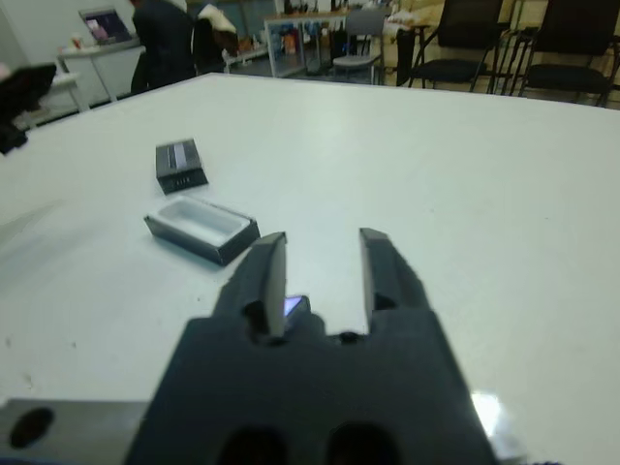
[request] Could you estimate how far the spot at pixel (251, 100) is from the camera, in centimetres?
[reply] 64.0 centimetres
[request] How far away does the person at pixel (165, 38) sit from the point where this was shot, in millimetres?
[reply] 1970 millimetres
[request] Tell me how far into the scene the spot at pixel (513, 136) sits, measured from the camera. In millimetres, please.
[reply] 397 millimetres
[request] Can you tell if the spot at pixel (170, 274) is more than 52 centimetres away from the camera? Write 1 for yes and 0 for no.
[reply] 0
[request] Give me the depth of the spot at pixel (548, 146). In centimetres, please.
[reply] 36.6 centimetres
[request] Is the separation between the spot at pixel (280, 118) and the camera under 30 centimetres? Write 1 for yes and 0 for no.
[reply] 0
